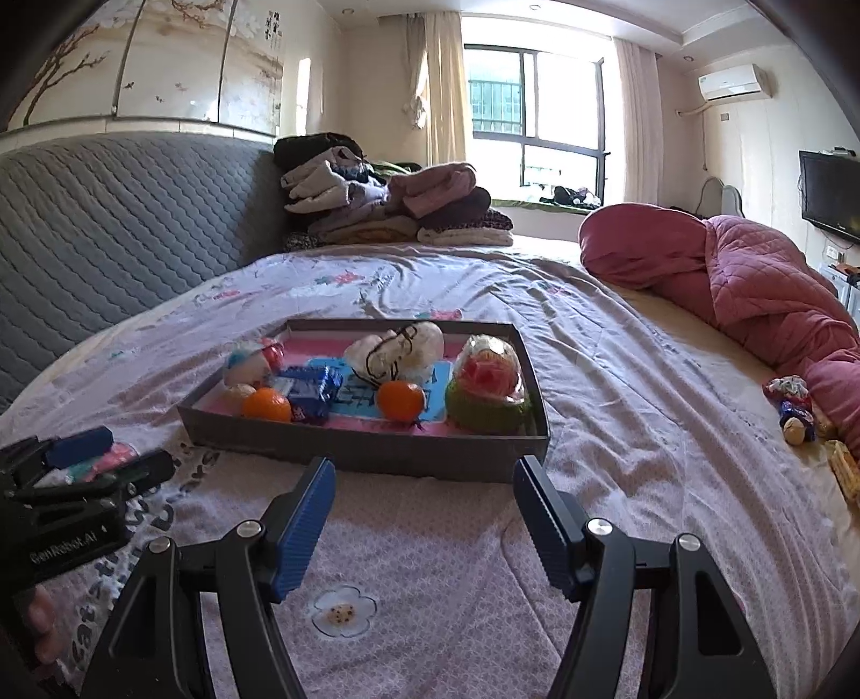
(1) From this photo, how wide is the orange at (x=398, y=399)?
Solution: Approximately 3.8 centimeters.
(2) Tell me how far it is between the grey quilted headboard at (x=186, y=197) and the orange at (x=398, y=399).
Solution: Approximately 104.9 centimeters.
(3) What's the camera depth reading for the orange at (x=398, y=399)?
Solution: Approximately 25.1 centimeters.
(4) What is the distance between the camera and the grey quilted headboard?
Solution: Approximately 72.0 centimeters.
